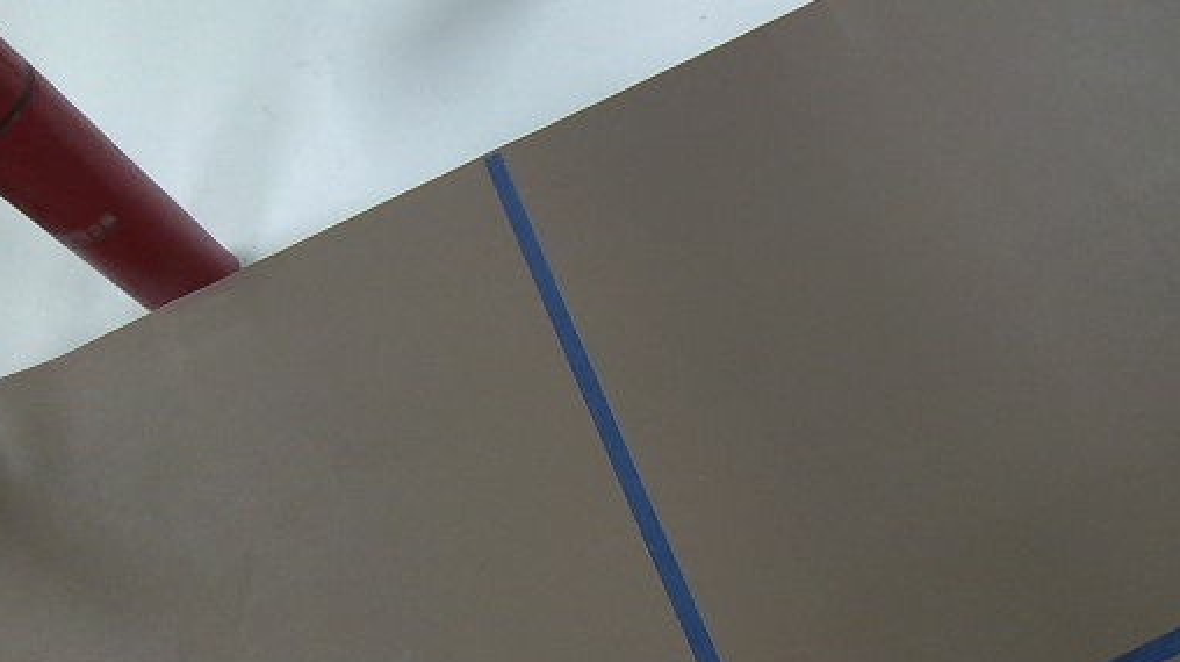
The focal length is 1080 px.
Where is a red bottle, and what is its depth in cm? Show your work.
Location: (87, 191)
Endpoints: (42, 228), (118, 149)
Span in pixels = sqrt((118 - 42)**2 + (228 - 149)**2) = 110 px
Real span ~ 5.5 cm
Depth = focal length * real span / span in pixels = 1080 * 5.5 / 110 = 54.0 cm
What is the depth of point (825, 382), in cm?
52.4
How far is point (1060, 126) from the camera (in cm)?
55.3
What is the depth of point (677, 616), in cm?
49.5
